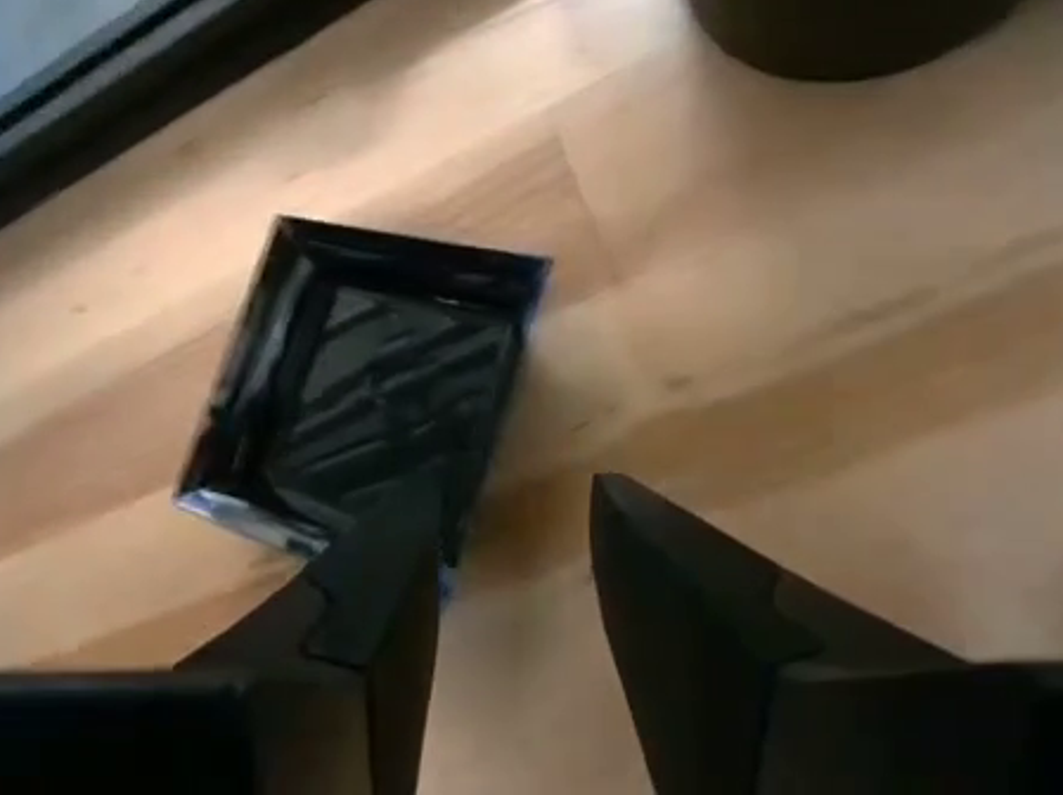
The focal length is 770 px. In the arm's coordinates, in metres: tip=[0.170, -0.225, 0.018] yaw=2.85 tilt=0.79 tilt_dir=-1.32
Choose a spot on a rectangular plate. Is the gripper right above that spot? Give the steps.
Rectangular plate: pixel (368, 393)
Where the gripper would land: (600, 521)
Gap right in the picture ≈ -0.047 m
Gap up in the picture ≈ 0.028 m
Picture right, in the arm's axes = (cos(yaw), sin(yaw)) = (cos(2.85), sin(2.85)) = (-0.958, 0.287)
Picture up, in the arm's axes = (-sin(yaw), cos(yaw)) = (-0.287, -0.958)
Move = gap right · picture right + gap up · picture up = -0.047 · (-0.958, 0.287) + 0.028 · (-0.287, -0.958) = (0.037, -0.040) m
Target = tip + move = (0.170, -0.225) + (0.037, -0.040) = (0.207, -0.265) m
Length of the move = √(0.037² + (-0.040)²) = 0.054 m
Lined up (within 0.02 m)? 0.054 ≥ 0.02, so no
